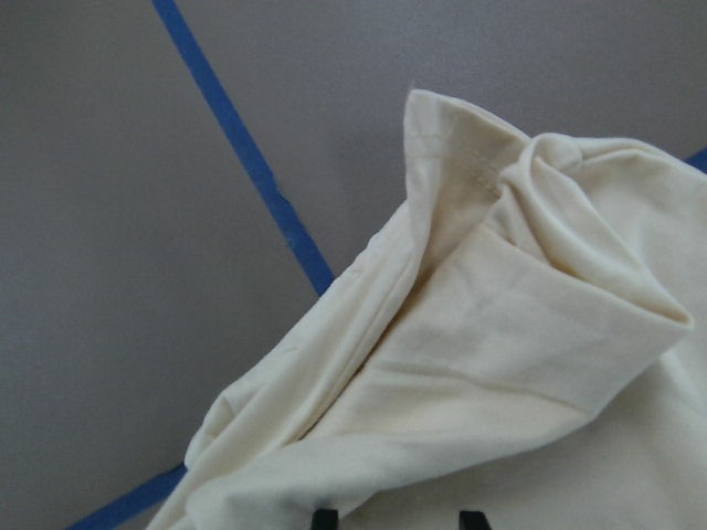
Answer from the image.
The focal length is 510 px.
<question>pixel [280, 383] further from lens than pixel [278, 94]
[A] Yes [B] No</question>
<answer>[B] No</answer>
